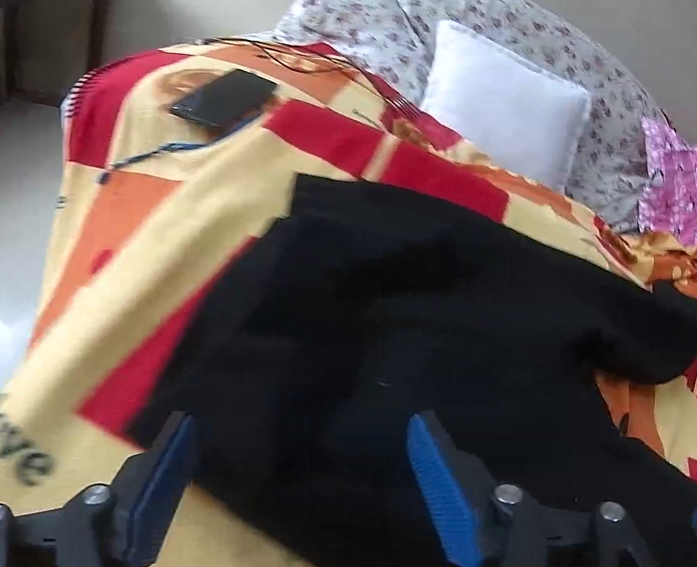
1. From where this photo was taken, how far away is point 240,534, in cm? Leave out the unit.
12.8
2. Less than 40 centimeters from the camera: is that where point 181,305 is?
yep
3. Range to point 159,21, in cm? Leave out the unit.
116.2
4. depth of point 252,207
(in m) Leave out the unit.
0.267
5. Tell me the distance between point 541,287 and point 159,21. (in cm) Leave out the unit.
165.7
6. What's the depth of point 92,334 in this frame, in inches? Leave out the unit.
6.2
